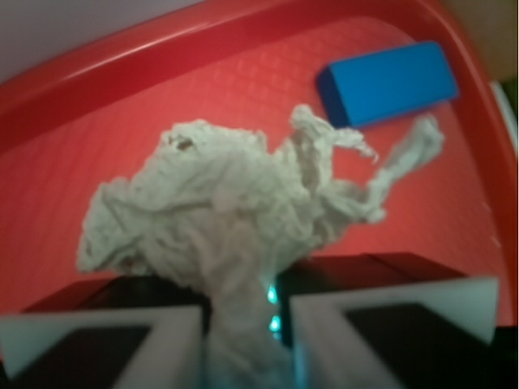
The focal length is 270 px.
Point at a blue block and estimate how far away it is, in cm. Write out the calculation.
Pixel: (388, 81)
Endpoints: (378, 52), (394, 117)
Span in the image = √((394 - 378)² + (117 - 52)²) = 67 px
True span ≈ 2.9 cm
Distance = focal length × true span / span in the image = 270 × 2.9 / 67 = 11.7 cm
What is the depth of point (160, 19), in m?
0.10
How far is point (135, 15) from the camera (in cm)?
9.8
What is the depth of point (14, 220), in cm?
10.3
